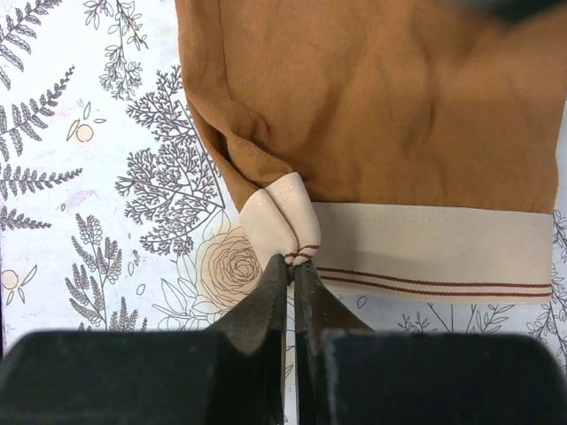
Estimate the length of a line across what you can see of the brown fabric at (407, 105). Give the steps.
Physical size ≈ 15.3 cm
Endpoints: (190, 104), (563, 106)
Size in pixels = √((563 − 190)² + (106 − 104)²) = 373 px
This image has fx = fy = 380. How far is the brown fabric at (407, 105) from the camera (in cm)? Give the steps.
Distance from the camera = focal length × physical size ÷ size in pixels = 380 × 15.3 ÷ 373 = 15.6 cm
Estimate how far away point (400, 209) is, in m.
0.161
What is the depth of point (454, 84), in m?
0.155
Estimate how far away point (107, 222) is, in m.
0.167
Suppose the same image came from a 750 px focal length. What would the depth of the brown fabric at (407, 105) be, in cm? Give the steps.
Distance from the camera = focal length × physical size ÷ size in pixels = 750 × 15.3 ÷ 373 = 30.8 cm
